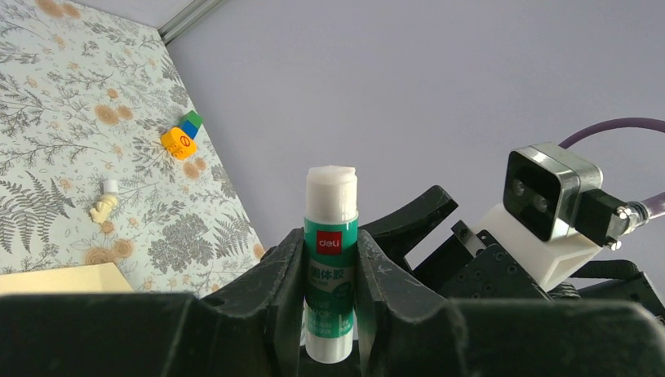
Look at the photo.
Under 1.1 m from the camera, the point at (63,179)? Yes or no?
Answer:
yes
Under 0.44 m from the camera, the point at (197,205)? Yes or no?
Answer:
no
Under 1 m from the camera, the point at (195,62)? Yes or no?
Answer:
yes
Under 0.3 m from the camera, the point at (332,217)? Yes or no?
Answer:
yes
